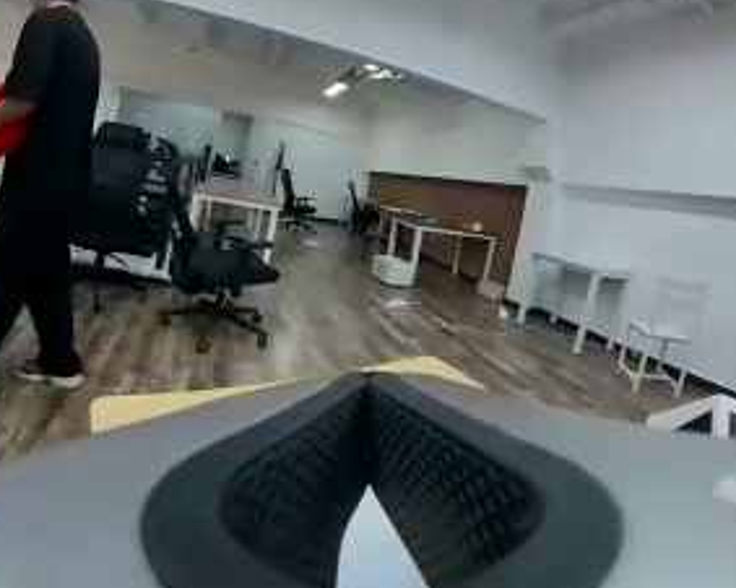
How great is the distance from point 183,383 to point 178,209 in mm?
901

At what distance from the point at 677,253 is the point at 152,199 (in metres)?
4.417

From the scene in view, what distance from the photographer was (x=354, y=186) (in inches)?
241.34

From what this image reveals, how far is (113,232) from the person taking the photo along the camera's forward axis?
7.565ft

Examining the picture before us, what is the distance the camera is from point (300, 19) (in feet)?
8.656

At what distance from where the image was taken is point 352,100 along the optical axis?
5.472 metres

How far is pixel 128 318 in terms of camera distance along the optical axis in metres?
2.266

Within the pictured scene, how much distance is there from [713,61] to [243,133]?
18.908 ft

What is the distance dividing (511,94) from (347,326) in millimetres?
2861

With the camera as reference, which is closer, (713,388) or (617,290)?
(713,388)

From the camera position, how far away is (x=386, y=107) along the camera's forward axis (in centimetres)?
626.5

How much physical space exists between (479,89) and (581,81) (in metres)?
1.327

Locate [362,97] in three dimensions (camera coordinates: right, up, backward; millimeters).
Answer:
(-87, 3025, -5532)

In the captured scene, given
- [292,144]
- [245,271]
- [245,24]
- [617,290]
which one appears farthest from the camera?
[292,144]

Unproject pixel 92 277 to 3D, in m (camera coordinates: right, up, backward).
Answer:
(-2.035, 0.028, -2.608)

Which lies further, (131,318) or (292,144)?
(292,144)

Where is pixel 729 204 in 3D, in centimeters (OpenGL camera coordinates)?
(297.9, 54.2, -250.1)

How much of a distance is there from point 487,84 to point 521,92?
474 millimetres

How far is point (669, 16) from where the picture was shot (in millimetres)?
2528

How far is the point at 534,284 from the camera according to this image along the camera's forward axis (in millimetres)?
4028

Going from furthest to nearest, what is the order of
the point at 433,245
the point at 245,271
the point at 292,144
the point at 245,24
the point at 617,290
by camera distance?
the point at 433,245 → the point at 292,144 → the point at 617,290 → the point at 245,24 → the point at 245,271

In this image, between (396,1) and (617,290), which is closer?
(396,1)

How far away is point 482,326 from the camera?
3.733 metres
